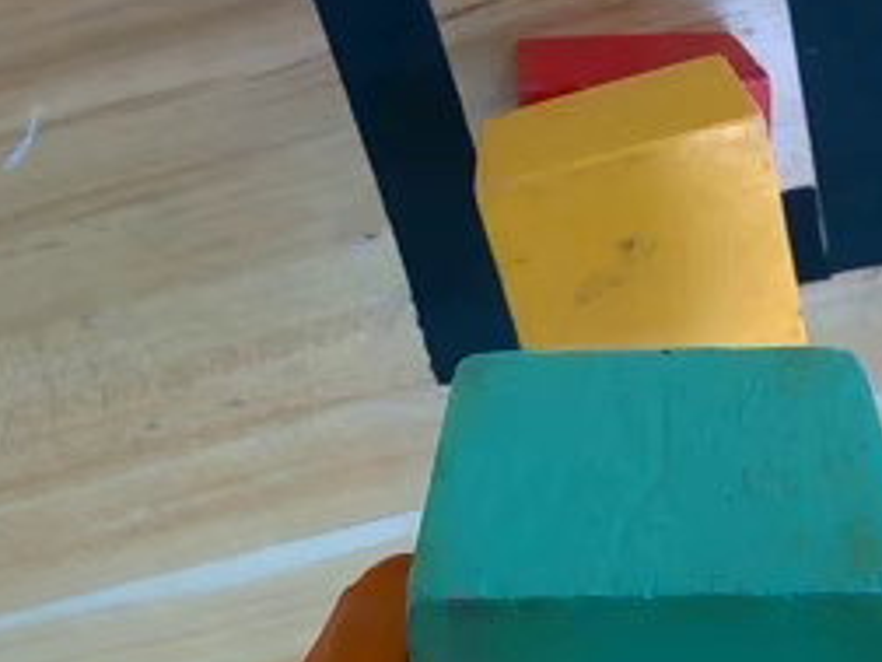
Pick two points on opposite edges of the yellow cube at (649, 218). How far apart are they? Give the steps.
Real size ≈ 4.0 cm
Endpoints: (491, 249), (779, 194)
Size in the image = √((779 - 491)² + (249 - 194)²) = 293 px
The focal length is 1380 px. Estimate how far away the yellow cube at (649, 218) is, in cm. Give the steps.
Depth = focal length · real size / size in the image = 1380 · 4.0 / 293 = 18.8 cm
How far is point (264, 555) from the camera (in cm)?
30.1
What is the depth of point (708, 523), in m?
0.111
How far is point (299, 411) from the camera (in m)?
0.284
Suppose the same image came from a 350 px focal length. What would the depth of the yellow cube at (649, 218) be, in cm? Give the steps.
Depth = focal length · real size / size in the image = 350 · 4.0 / 293 = 4.8 cm
